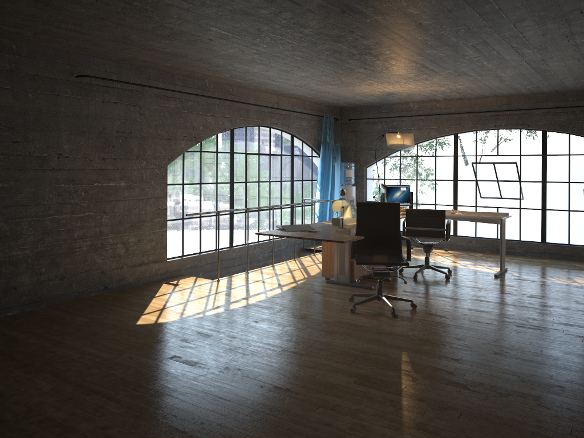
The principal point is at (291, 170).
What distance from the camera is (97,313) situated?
15.2 feet

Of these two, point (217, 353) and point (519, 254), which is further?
point (519, 254)

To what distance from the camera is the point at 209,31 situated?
14.0ft

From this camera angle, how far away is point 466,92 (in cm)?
758

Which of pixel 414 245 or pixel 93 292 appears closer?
pixel 93 292

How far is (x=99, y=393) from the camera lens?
3.01 meters

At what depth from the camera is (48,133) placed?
16.1 ft

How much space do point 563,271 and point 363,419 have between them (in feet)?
16.7

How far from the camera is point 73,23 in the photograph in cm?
406

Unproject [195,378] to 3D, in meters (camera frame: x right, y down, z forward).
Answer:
(-0.62, 1.34, 3.23)

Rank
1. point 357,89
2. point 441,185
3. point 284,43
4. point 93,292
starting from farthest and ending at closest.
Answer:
point 441,185 > point 357,89 > point 93,292 > point 284,43

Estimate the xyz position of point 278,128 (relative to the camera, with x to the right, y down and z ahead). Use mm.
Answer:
(-216, -669, 8118)

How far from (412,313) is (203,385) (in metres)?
2.31

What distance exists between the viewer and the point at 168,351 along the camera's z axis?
12.1 feet

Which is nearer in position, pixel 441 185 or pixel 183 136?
pixel 183 136

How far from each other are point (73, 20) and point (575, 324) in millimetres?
4929

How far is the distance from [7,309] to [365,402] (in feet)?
11.3

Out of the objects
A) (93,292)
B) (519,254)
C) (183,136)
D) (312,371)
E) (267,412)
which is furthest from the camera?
(519,254)

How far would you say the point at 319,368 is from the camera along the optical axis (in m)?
3.41

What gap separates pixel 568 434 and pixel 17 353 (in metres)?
3.57

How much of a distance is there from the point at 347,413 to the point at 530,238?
17.3 meters

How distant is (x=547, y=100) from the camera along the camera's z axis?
7703 millimetres

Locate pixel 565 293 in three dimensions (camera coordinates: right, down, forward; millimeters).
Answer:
(2989, 1348, 5503)
